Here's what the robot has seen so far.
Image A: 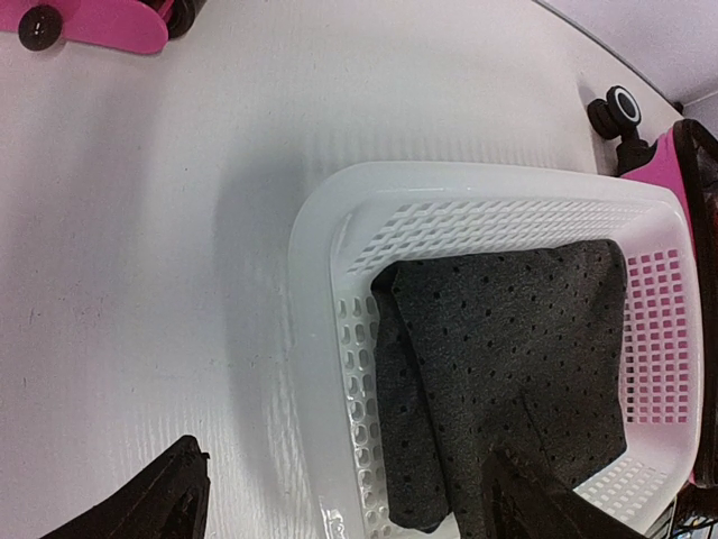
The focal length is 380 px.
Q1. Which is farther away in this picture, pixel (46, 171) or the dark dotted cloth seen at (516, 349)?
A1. dark dotted cloth seen at (516, 349)

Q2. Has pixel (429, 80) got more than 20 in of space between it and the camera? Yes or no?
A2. no

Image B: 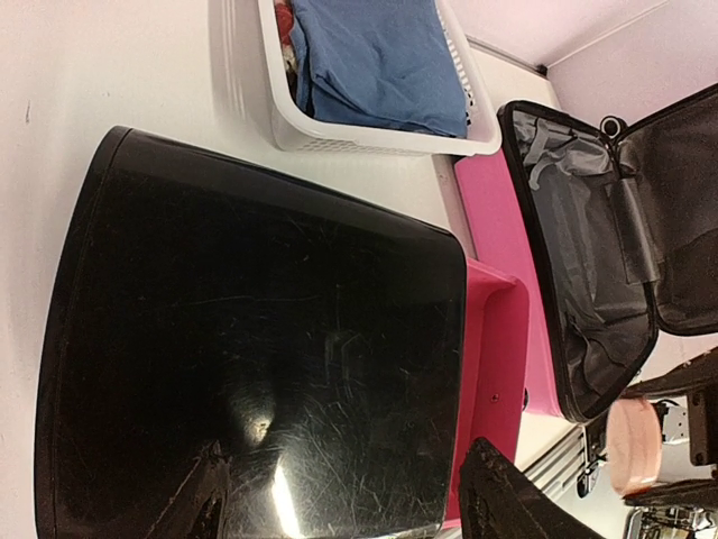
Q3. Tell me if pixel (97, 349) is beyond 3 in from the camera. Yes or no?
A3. yes

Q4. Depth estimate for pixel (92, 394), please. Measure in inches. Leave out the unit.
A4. 4.2

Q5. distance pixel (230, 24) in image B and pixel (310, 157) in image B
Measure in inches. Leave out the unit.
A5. 7.5

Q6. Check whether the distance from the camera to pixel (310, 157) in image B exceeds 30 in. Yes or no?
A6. no

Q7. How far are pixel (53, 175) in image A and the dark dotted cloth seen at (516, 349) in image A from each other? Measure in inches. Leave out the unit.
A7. 12.5

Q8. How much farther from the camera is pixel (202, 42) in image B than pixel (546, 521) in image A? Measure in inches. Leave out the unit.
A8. 11.3

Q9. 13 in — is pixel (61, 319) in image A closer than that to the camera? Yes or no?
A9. yes

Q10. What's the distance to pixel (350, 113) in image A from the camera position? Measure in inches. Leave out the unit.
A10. 10.2

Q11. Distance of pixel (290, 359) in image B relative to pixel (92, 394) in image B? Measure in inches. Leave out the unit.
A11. 3.0

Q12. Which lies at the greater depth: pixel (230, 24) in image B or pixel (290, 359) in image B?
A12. pixel (230, 24) in image B

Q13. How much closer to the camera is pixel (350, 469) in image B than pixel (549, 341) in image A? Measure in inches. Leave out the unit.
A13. 4.1

